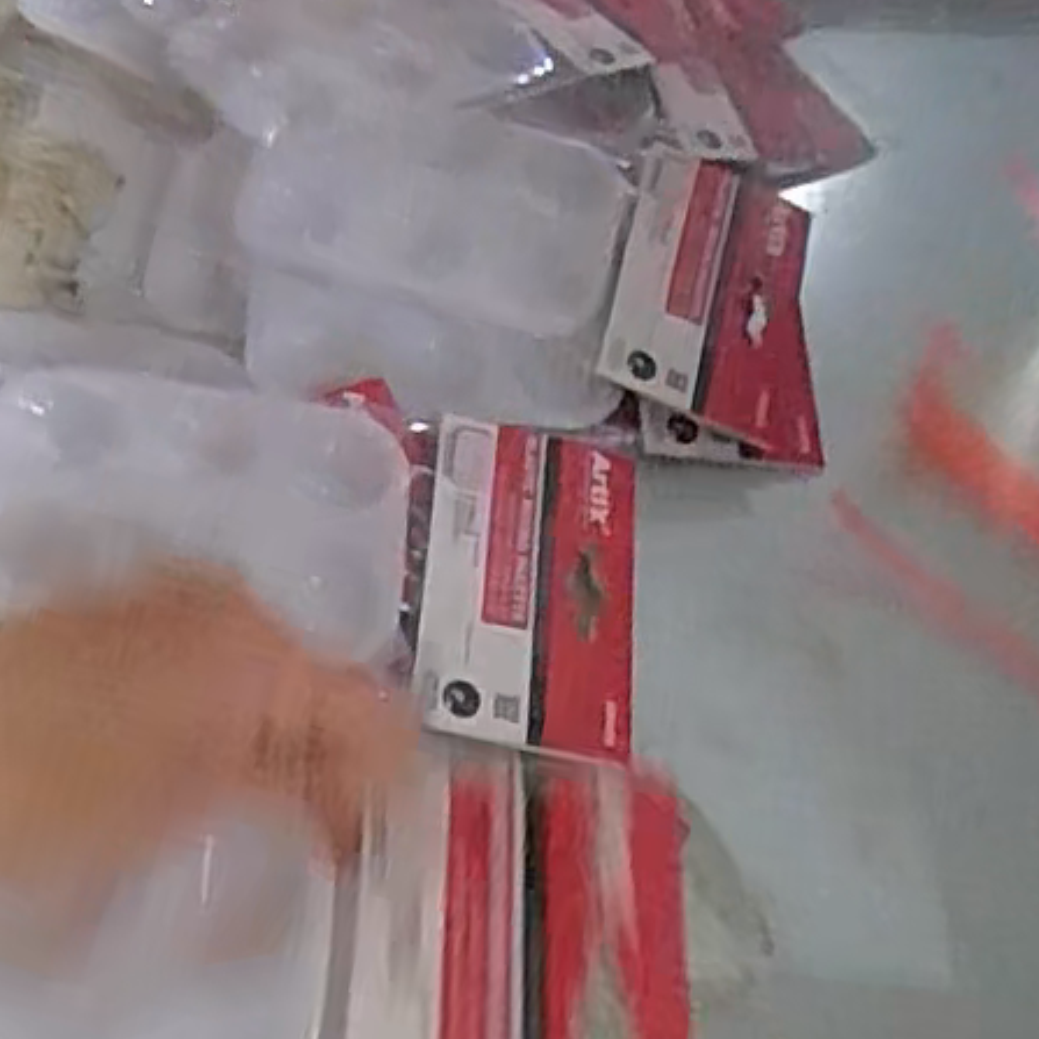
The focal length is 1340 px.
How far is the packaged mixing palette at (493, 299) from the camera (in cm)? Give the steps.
Edges: (234, 229), (804, 314)
Physical size: about 19.6 cm
Apparent size = sqrt((804 - 234)^2 + (314 - 229)^2) = 576 px
Distance = focal length * physical size / apparent size = 1340 * 19.6 / 576 = 45.6 cm
